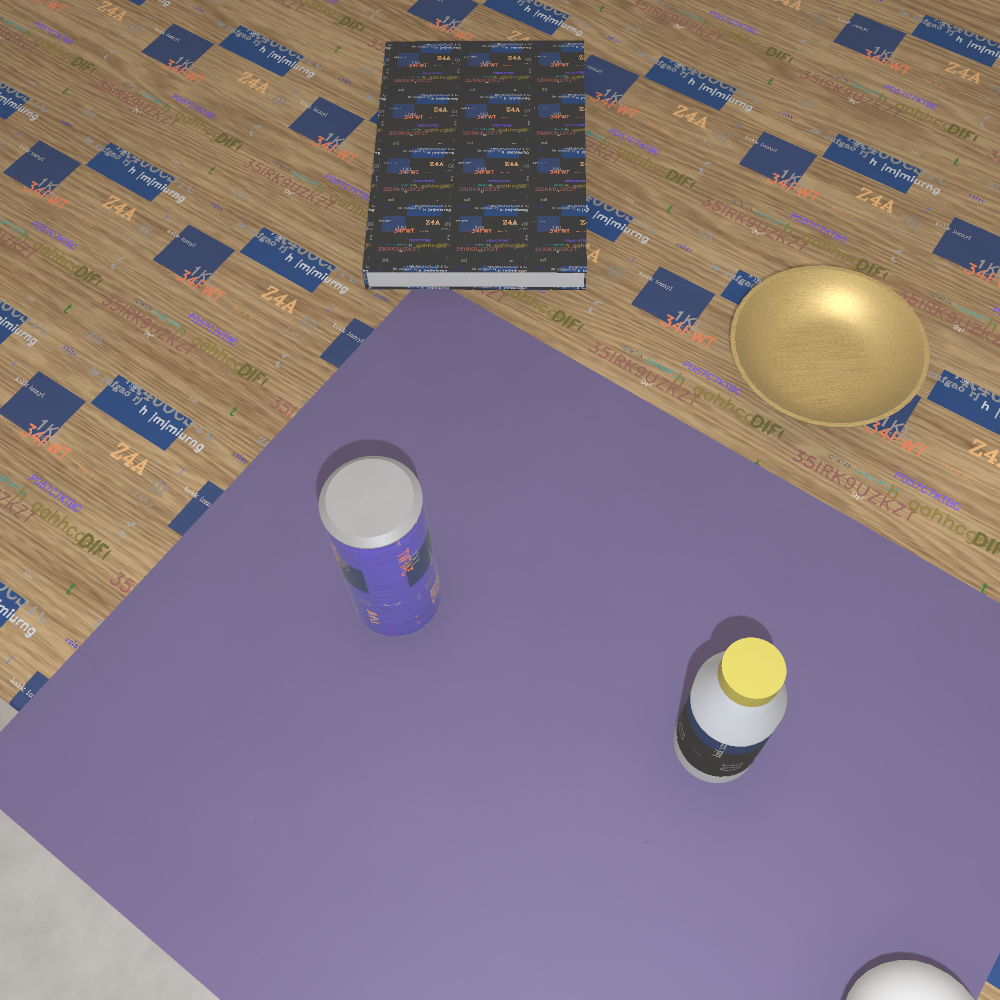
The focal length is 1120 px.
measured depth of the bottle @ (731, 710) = 53.8cm
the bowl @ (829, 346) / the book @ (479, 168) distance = 28.2cm
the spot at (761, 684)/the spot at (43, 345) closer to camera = the spot at (761, 684)
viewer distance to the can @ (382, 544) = 55.9cm
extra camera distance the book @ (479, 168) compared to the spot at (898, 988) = 29.4cm
